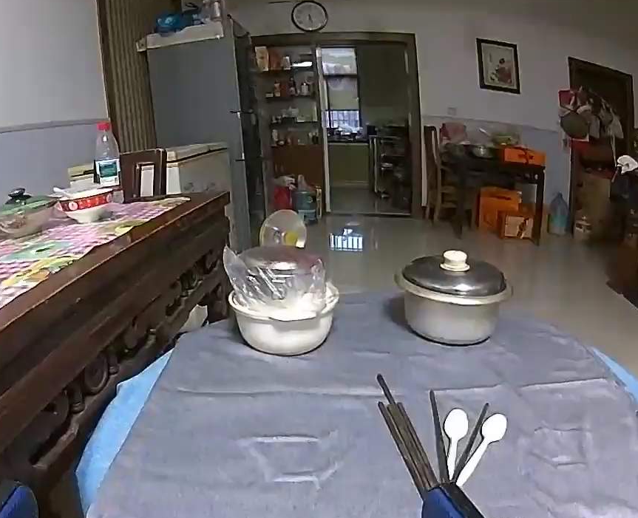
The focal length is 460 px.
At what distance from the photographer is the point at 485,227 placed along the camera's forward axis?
14.594 feet

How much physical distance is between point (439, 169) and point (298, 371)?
430.2 centimetres

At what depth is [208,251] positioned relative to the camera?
105.8cm

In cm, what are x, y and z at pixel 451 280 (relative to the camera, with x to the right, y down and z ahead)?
(22.9, 2.9, 76.5)

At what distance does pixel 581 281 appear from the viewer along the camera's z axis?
3.124 m

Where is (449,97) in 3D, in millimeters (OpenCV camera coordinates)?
(1473, -1802, 4634)

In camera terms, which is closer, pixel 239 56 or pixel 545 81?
pixel 239 56

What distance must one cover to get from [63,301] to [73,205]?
0.444m

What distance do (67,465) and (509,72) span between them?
5303 millimetres

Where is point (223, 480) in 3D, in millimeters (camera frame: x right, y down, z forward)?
(-99, 240, 443)

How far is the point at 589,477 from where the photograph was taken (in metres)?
0.441

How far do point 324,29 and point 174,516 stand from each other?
16.358 ft

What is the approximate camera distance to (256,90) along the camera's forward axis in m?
3.653

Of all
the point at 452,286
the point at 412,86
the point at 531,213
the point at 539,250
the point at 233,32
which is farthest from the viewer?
the point at 412,86

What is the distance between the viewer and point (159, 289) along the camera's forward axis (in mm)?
760

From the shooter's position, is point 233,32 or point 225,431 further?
point 233,32

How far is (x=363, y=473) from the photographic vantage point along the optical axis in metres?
0.464

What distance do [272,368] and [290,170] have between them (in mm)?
4412

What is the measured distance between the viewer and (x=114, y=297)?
607mm

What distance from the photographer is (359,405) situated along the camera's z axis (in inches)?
23.40

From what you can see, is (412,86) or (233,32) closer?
(233,32)

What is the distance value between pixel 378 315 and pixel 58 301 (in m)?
0.603

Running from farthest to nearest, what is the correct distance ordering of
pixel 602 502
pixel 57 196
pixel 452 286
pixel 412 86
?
pixel 412 86 → pixel 57 196 → pixel 452 286 → pixel 602 502
